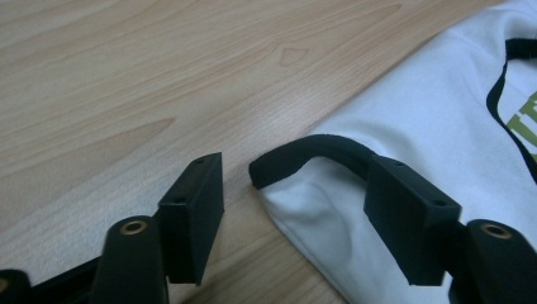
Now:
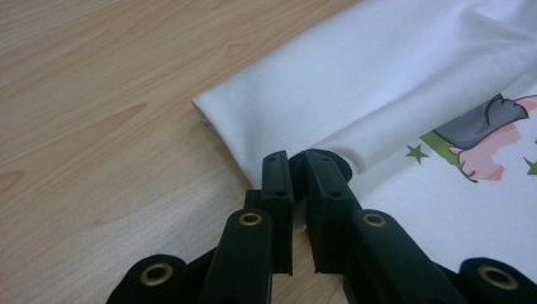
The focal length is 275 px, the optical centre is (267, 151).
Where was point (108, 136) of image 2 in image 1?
[116, 164]
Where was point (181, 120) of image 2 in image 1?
[224, 151]
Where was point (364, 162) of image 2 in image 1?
hidden
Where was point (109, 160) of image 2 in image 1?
[117, 204]
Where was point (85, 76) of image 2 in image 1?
[85, 66]
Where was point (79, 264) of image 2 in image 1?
out of view
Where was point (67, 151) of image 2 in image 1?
[52, 183]
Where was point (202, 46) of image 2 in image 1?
[248, 44]
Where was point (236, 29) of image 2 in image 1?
[291, 28]
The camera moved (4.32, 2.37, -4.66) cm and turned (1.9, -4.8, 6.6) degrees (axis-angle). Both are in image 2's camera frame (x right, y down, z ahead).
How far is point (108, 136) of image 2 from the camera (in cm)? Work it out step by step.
In image 1: (116, 164)
Lens distortion: small
Without the rotation = (116, 164) rotated by (-1.9, 4.8, -6.6) degrees = (147, 188)
Disparity in y = 188 − 136 = 52 px
Pixels from centre = 188 − 151 = 37 px
Depth = (focal length × move down − pixels from centre × move ahead) ÷ disparity = (275 × 2.37 − 37 × (-4.66)) ÷ 52 = (651.75 − (-172.42)) ÷ 52 = 824.17 ÷ 52 = 15.8 cm
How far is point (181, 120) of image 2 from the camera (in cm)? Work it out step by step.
In image 1: (224, 151)
Lens distortion: small
Without the rotation = (224, 151) rotated by (-1.9, 4.8, -6.6) degrees = (248, 164)
Disparity in x = 248 − 181 = 67 px
Pixels from centre = 248 − 267 = -19 px
Depth = (focal length × move right − pixels from centre × move ahead) ÷ disparity = (275 × 4.32 − (-19) × (-4.66)) ÷ 67 = (1188 − 88.54) ÷ 67 = 1099.46 ÷ 67 = 16.4 cm
